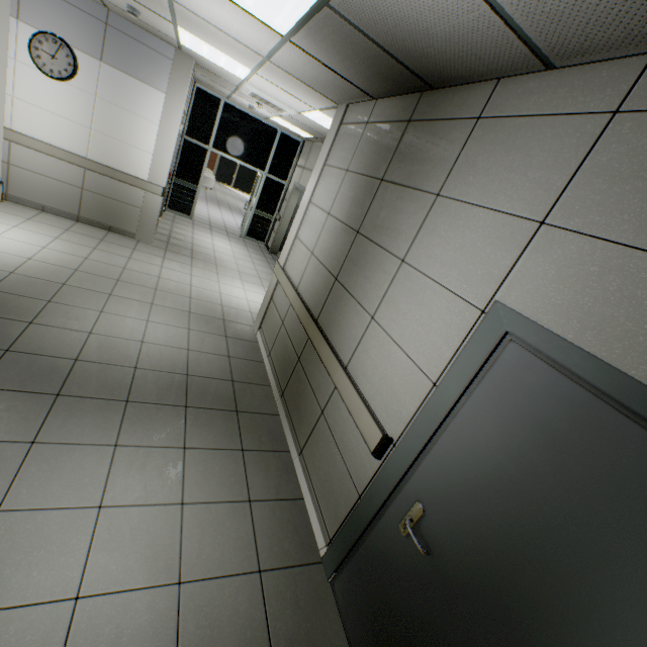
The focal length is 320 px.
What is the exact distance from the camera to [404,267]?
233 centimetres

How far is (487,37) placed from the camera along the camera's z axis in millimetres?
1625

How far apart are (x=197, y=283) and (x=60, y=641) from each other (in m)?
4.88

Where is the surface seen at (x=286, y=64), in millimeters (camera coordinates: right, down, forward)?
(-394, -2769, 3455)

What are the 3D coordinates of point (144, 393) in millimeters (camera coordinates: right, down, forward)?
(-1695, 664, 3057)

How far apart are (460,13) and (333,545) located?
10.5ft

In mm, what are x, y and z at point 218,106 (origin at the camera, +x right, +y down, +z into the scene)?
(-2732, -5661, 8445)

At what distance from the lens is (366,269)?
276 centimetres

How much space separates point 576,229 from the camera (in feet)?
4.58

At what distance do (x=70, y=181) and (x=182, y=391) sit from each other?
4934 mm

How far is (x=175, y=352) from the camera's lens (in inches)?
149

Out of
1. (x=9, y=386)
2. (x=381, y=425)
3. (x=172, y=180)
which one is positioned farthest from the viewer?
(x=172, y=180)

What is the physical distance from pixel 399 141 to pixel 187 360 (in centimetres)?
315

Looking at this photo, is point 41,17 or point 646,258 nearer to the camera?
point 646,258

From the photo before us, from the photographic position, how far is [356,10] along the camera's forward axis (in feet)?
6.30

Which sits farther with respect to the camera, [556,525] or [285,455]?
[285,455]

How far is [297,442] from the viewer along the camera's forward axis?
10.3 feet

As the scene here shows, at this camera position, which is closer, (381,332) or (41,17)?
(381,332)

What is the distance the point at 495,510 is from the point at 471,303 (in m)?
0.99

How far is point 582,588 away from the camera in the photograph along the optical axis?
1.11 m

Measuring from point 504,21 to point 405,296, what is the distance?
144cm

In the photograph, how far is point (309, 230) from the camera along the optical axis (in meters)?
4.08

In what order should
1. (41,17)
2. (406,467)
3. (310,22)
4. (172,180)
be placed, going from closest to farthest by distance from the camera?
(406,467)
(310,22)
(41,17)
(172,180)
